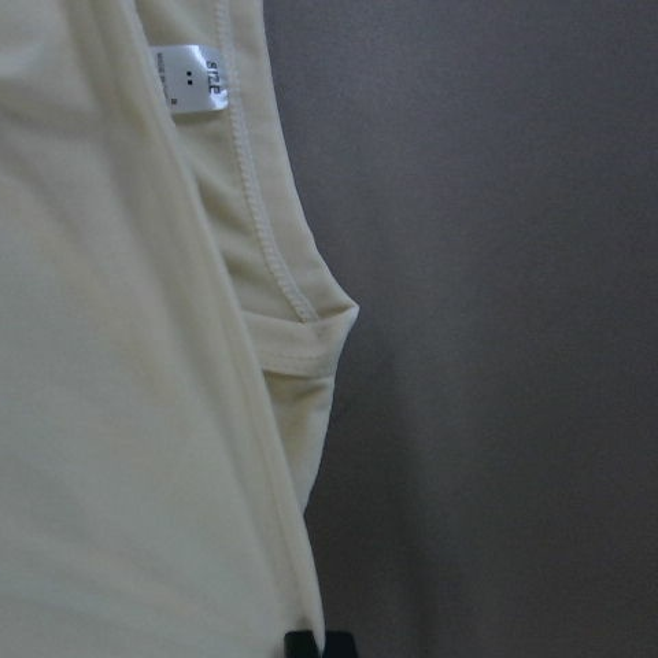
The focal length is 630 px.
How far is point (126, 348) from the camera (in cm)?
18.3
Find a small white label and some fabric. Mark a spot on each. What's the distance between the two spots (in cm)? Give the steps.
Small white label: at (191, 71), depth ≈ 19.6 cm
Fabric: at (88, 314), depth ≈ 18.3 cm
Gap in the image plane ≈ 8.1 cm
Depth gap = 19.6 − 18.3 = 1.3 cm
Straight-line distance = √(gap in the image plane² + depth gap²) = √(8.1² + 1.3²) = 8.2 cm
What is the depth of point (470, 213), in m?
0.21
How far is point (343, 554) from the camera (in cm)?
19.0
